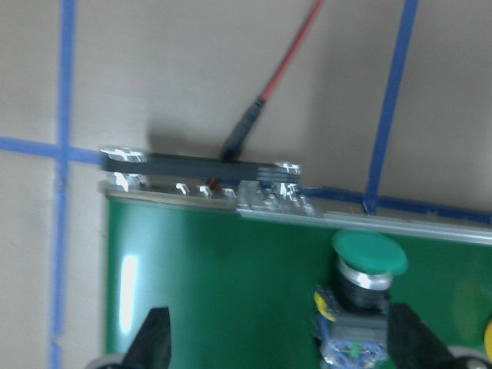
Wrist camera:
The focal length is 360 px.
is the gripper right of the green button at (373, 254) Nope.
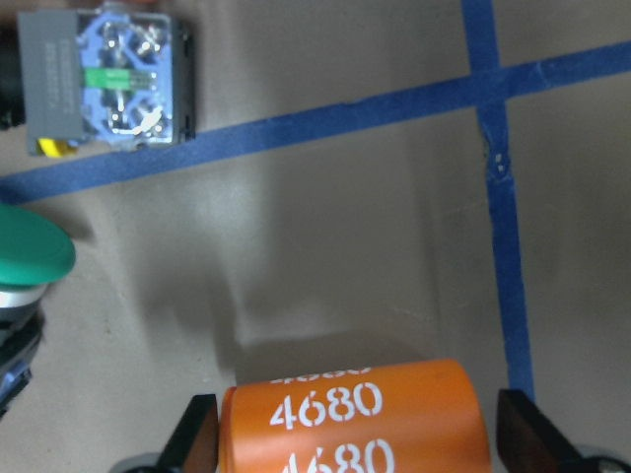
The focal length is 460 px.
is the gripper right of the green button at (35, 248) Yep.
